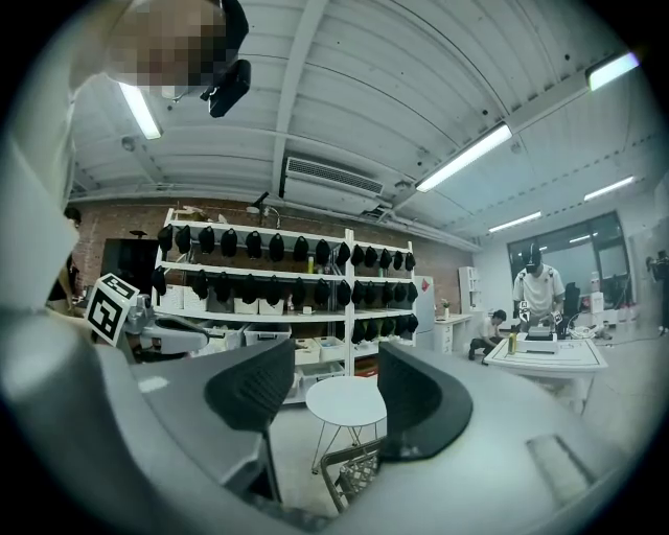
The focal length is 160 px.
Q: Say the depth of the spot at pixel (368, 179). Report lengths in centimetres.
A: 182.9 centimetres
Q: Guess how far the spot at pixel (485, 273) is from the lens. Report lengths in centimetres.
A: 351.5 centimetres
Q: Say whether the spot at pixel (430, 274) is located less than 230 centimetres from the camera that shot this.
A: no
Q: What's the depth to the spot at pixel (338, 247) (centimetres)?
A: 191.0 centimetres
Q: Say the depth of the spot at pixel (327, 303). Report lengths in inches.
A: 84.9 inches
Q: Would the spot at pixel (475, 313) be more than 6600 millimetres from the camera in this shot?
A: no
